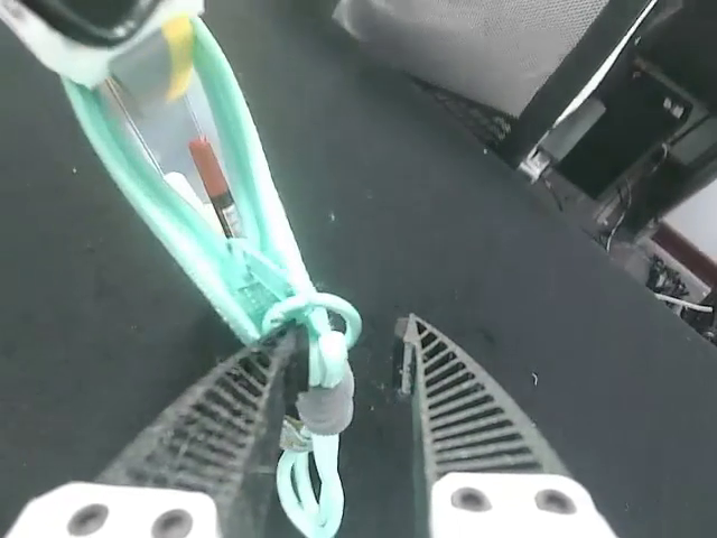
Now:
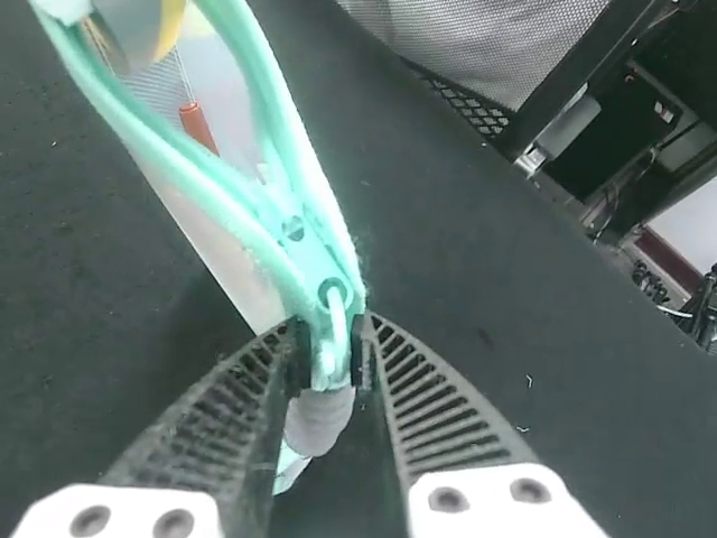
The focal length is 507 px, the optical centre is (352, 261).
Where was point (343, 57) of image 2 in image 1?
[345, 75]
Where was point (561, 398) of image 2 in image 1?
[567, 394]
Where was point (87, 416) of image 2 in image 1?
[115, 422]
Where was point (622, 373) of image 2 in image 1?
[628, 368]
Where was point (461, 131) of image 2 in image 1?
[461, 139]
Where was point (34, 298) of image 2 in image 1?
[63, 316]
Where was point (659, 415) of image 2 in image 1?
[667, 408]
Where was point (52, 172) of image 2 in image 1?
[75, 198]
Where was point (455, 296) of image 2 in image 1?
[459, 299]
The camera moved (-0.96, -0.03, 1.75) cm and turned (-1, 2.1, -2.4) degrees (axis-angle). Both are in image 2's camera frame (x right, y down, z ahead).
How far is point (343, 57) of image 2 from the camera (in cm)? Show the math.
In image 1: (345, 75)
Lens distortion: small
With the camera's turn undone = (345, 75) rotated by (1, -2.1, 2.4) degrees = (334, 64)
Disparity in x = 334 - 343 = -9 px, too small to triangulate
Estimated depth ≈ 48.5 cm
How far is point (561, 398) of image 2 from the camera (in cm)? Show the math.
In image 1: (567, 394)
Lens distortion: small
With the camera's turn undone = (567, 394) rotated by (1, -2.1, 2.4) degrees = (539, 391)
Disparity in x = 539 - 561 = -22 px
Pixels from centre = 539 - 352 = 187 px
Depth = (focal length * move right - pixels from centre * move ahead) / disparity = (507 * (-0.96) - 187 * 1.75) / (-22) = (-486.72 - 327.25) / (-22) = -813.97 / (-22) = 37.0 cm
